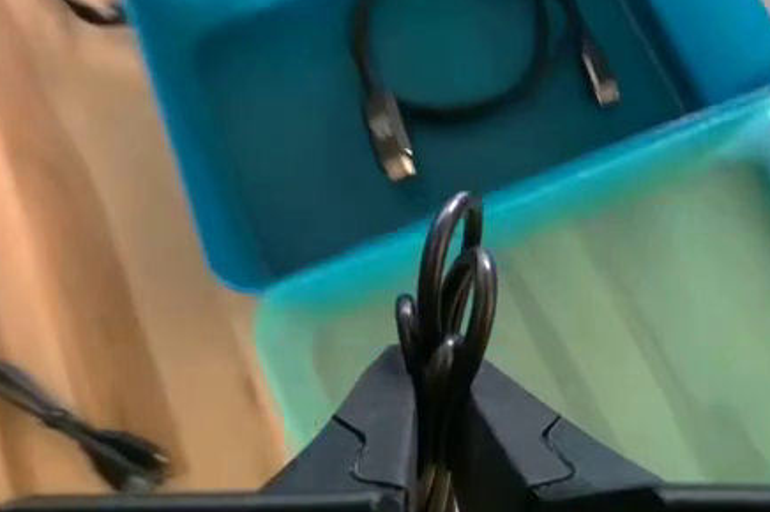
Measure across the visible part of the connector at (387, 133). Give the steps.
Physical size ~ 4.9 cm
Opposite edges: (374, 92), (403, 180)
Apparent size = sqrt((403 - 374)**2 + (180 - 92)**2) = 93 px
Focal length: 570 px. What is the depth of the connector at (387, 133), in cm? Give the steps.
Depth = focal length * physical size / apparent size = 570 * 4.9 / 93 = 30.0 cm
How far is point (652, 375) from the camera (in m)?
0.28
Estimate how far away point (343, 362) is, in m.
0.28
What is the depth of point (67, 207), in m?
0.31
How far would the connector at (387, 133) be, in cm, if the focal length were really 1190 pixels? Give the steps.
Depth = focal length * physical size / apparent size = 1190 * 4.9 / 93 = 62.7 cm
